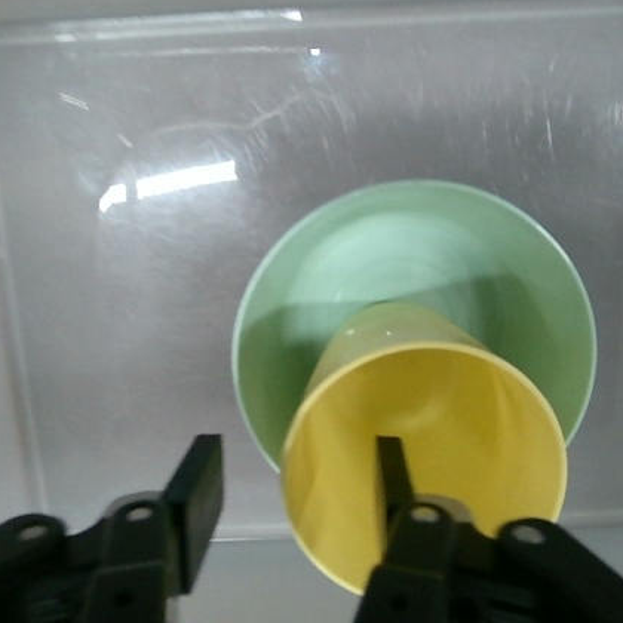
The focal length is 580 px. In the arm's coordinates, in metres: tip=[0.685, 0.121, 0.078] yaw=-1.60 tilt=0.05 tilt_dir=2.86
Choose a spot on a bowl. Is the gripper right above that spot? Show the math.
Bowl: at (447, 267)
Where the gripper would land: (296, 490)
Offset right in the image ≈ 0.055 m
Offset up in the image ≈ 0.054 m
Image right, in the arm's axes = (cos(yaw), sin(yaw)) = (cos(-1.60), sin(-1.60)) = (-0.029, -1.000)
Image up, in the arm's axes = (-sin(yaw), cos(yaw)) = (1.000, -0.029)
Move = offset right × image right + offset up × image up = 0.055 × (-0.029, -1.000) + 0.054 × (1.000, -0.029) = (0.052, -0.057) m
Target = tip + move = (0.685, 0.121) + (0.052, -0.057) = (0.737, 0.064) m
Length of the move = √(0.052² + (-0.057)²) = 0.077 m
Lined up (within 0.02 m)? 0.077 ≥ 0.02, so no
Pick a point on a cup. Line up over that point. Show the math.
Cup: at (447, 430)
Where the gripper would land: (296, 490)
Offset right in the image ≈ 0.053 m
Offset up in the image ≈ -0.006 m (as if seen from straight overhead; perspective puts the point's pixel above the landing spot)
Image right, in the arm's axes = (cos(yaw), sin(yaw)) = (cos(-1.60), sin(-1.60)) = (-0.029, -1.000)
Image up, in the arm's axes = (-sin(yaw), cos(yaw)) = (1.000, -0.029)
Move = offset right × image right + offset up × image up = 0.053 × (-0.029, -1.000) + (-0.006) × (1.000, -0.029) = (-0.008, -0.053) m
Target = tip + move = (0.685, 0.121) + (-0.008, -0.053) = (0.677, 0.068) m
Length of the move = √((-0.008)² + (-0.053)²) = 0.054 m
Lined up already (within 0.02 m)? 0.054 ≥ 0.02, so no
